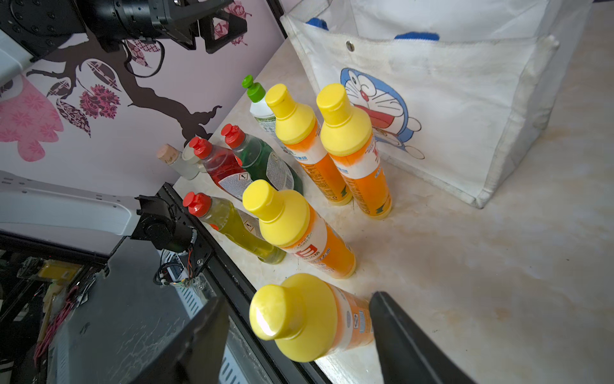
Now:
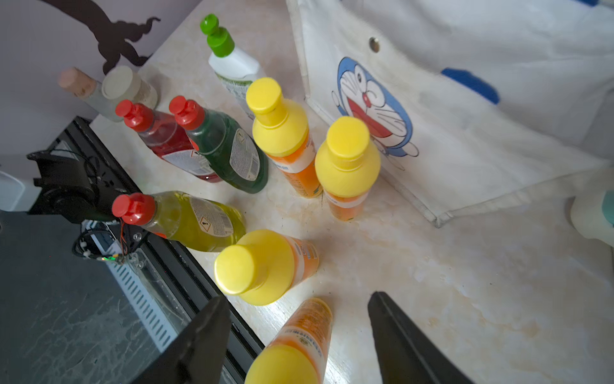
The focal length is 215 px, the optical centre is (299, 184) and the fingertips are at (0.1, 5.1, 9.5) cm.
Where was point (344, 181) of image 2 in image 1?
[341, 136]
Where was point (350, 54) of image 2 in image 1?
[341, 65]
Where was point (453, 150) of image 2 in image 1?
[441, 104]
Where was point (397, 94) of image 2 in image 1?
[378, 74]
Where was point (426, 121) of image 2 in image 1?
[407, 87]
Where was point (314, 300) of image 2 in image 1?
[356, 299]
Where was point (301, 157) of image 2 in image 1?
[314, 145]
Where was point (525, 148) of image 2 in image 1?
[478, 65]
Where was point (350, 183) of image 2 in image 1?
[346, 137]
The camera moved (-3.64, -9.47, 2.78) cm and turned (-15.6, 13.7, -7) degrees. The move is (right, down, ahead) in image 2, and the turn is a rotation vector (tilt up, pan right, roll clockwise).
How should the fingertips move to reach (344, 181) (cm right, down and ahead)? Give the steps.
Same point in image 1: (341, 136)
Lens distortion: small
With the camera's turn undone = (341, 136) rotated by (15.6, -13.7, 7) degrees = (300, 74)
Disparity in y = 74 - 181 = -107 px
Pixels from centre = 74 - 184 = -110 px
Depth = (focal length * move down - pixels from centre * move ahead) / disparity = (215 * (-9.47) - (-110) * 2.78) / (-107) = (-2036.05 - (-305.8)) / (-107) = -1730.25 / (-107) = 16.2 cm
Right of the camera = (x - centre x) * depth / focal length = (344 - 299) * 16.2 / 215 = 3.4 cm
Down from the camera = (y - centre y) * depth / focal length = (181 - 184) * 16.2 / 215 = -0.2 cm
Offset = (right, down, depth) - fingertips = (3.4, -0.2, 16.2) - (0.1, 5.1, 9.5) = (3.3, -5.3, 6.7) cm
Between the fingers? no
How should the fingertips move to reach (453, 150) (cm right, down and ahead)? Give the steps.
Same point in image 1: (441, 104)
Lens distortion: small
With the camera's turn undone = (441, 104) rotated by (15.6, -13.7, 7) degrees = (401, 60)
Disparity in y = 60 - 150 = -90 px
Pixels from centre = 60 - 184 = -124 px
Depth = (focal length * move down - pixels from centre * move ahead) / disparity = (215 * (-9.47) - (-124) * 2.78) / (-90) = (-2036.05 - (-344.72)) / (-90) = -1691.33 / (-90) = 18.8 cm
Right of the camera: about 13.5 cm
Down from the camera: about -2.8 cm
Offset = (right, down, depth) - fingertips = (13.5, -2.8, 18.8) - (0.1, 5.1, 9.5) = (13.4, -7.9, 9.3) cm
Between the fingers? no
